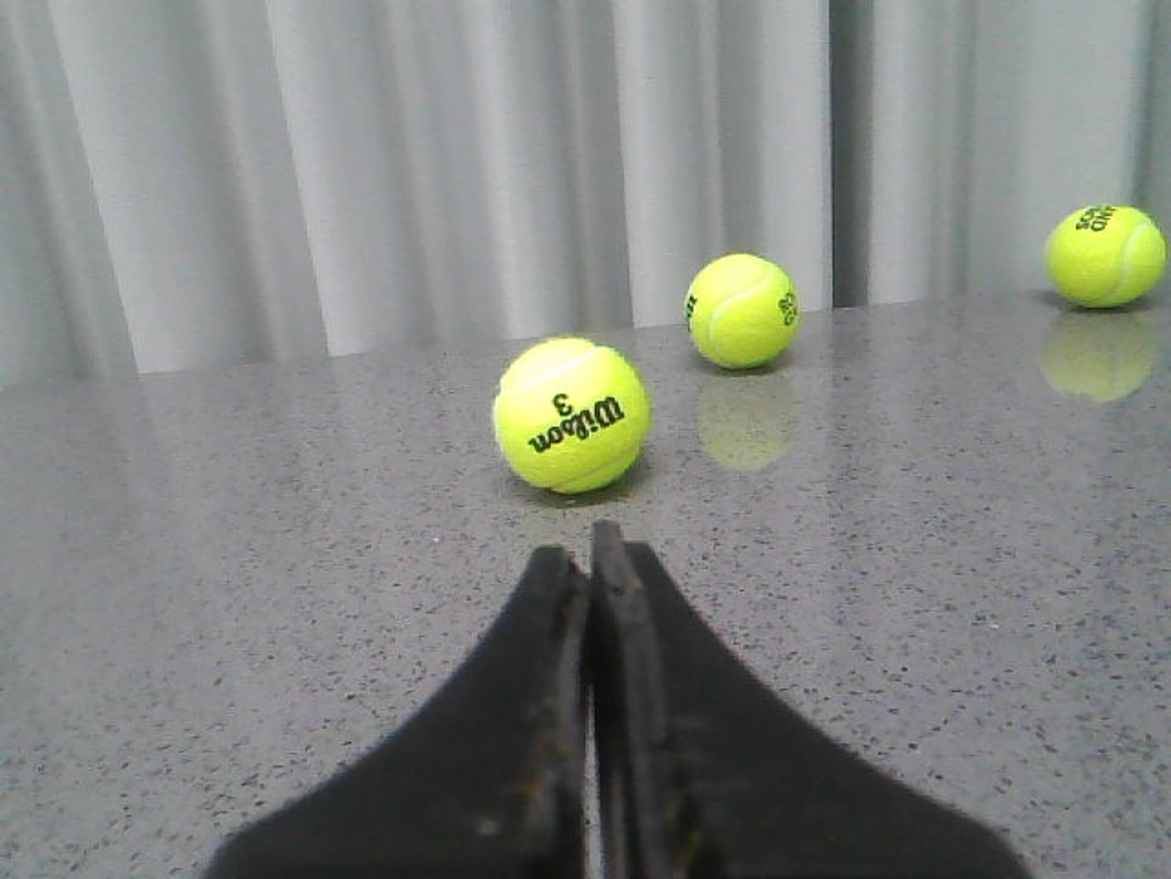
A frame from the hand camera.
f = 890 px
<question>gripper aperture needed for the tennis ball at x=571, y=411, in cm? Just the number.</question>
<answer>6.5</answer>
